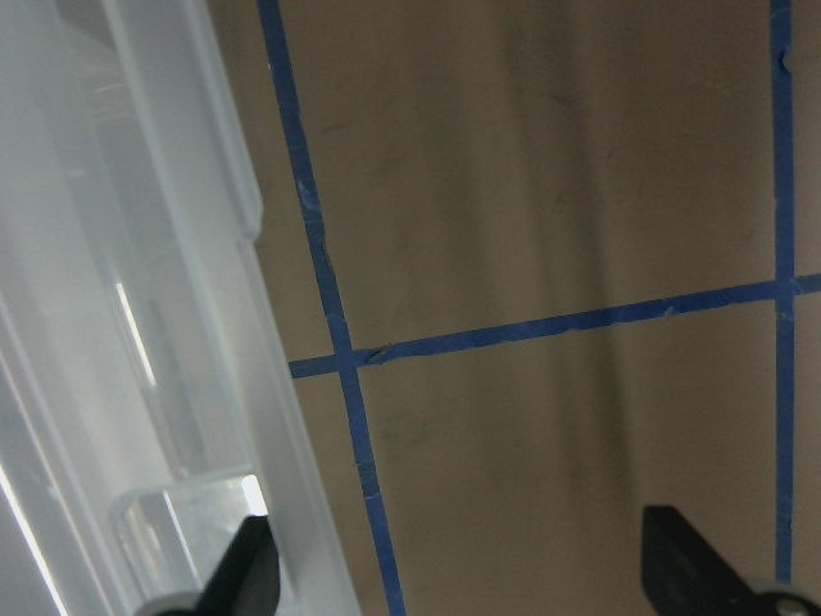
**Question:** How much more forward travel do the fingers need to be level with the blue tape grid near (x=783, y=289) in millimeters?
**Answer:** Approximately 158 millimetres.

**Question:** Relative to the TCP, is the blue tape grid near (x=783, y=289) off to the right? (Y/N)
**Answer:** Y.

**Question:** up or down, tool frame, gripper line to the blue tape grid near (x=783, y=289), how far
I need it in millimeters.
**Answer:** 54 millimetres up.

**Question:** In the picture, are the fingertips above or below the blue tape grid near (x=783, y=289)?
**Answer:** Below.

